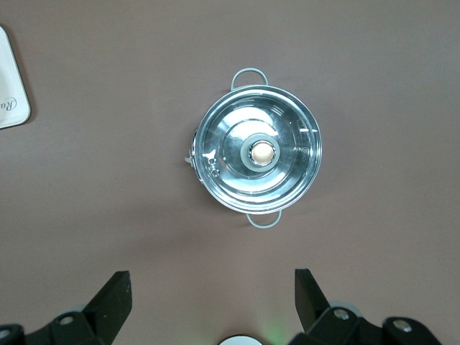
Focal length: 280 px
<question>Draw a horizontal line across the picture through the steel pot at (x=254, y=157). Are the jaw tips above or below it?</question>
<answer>below</answer>
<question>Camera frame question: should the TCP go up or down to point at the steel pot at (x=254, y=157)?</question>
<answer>up</answer>
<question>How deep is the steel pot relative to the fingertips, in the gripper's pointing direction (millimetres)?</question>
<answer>around 319 mm</answer>
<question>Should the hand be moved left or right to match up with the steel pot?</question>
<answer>right</answer>
